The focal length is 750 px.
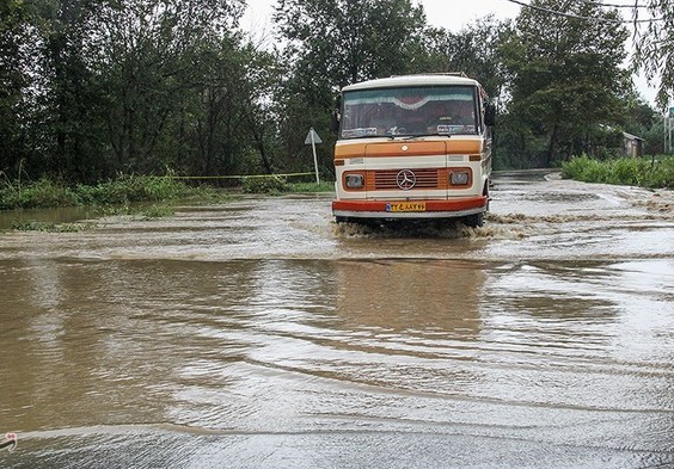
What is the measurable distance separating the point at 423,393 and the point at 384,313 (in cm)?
211

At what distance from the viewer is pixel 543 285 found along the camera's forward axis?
23.1 ft

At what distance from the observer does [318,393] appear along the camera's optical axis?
3880 mm

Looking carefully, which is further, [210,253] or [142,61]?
[142,61]

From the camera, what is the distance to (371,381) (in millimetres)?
4051

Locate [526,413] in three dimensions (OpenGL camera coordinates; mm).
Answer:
(883, -836, -3489)

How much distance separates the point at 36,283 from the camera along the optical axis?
7.81 meters

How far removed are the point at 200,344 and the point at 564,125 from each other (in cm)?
5874

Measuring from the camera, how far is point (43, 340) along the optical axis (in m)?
5.17

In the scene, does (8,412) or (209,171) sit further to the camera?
(209,171)

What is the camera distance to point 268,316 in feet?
19.3

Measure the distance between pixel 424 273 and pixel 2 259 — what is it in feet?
18.9

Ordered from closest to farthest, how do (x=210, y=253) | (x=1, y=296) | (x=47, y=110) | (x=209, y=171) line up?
(x=1, y=296) → (x=210, y=253) → (x=47, y=110) → (x=209, y=171)

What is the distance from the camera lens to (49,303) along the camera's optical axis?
260 inches

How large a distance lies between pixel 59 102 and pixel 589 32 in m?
41.9

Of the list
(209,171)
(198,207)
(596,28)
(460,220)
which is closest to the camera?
(460,220)

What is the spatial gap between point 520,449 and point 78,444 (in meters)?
1.87

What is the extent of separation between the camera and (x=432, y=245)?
10.7 meters

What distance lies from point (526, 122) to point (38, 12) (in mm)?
47362

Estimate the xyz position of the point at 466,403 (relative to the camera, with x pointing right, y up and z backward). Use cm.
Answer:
(63, -83, -365)

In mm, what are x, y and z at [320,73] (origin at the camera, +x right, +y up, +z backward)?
(-830, 8289, -38357)

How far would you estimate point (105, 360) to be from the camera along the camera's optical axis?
15.0 feet

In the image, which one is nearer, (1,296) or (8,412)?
(8,412)
